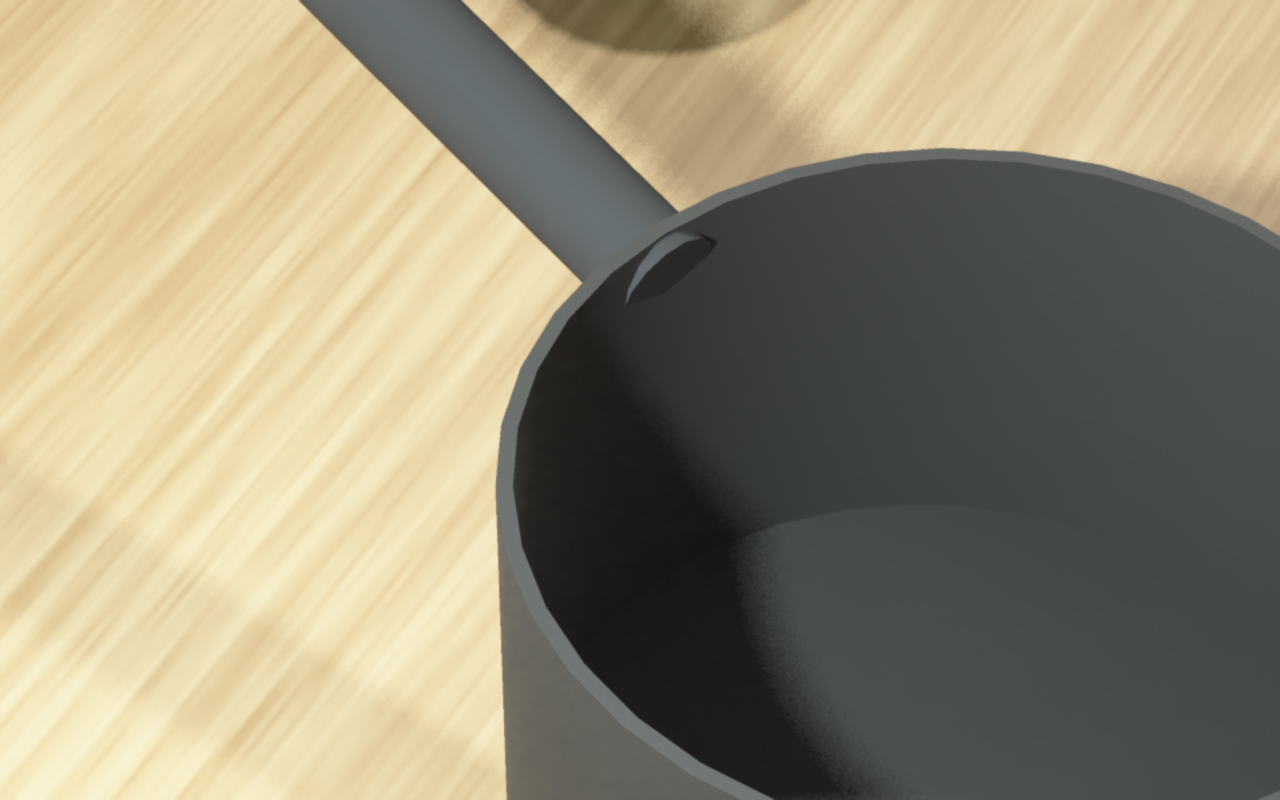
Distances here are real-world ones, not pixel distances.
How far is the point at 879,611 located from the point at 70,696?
0.16 meters

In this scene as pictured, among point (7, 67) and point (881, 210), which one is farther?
point (7, 67)

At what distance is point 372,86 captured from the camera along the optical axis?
1.03 metres

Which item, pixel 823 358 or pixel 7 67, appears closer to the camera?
pixel 823 358

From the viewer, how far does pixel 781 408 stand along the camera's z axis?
0.91 metres

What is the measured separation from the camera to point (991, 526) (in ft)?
3.06

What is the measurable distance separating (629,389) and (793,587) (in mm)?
67

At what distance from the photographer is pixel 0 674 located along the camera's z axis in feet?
2.97

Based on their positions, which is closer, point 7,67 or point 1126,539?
point 1126,539

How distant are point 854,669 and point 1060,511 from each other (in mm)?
58

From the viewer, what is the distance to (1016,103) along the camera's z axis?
3.370ft

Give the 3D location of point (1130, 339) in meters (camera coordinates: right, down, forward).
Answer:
(0.093, -0.011, 0.895)

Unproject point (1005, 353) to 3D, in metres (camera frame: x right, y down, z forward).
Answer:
(0.070, -0.009, 0.907)

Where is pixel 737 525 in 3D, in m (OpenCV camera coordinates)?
(0.019, 0.025, 0.926)

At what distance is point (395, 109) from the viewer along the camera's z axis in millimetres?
1021

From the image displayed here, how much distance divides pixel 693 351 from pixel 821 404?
3.9cm

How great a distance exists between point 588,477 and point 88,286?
152mm

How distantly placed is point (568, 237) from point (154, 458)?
0.409ft

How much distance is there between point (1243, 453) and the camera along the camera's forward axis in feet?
2.94

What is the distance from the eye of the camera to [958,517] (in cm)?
93.5

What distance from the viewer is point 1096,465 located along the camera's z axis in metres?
0.92
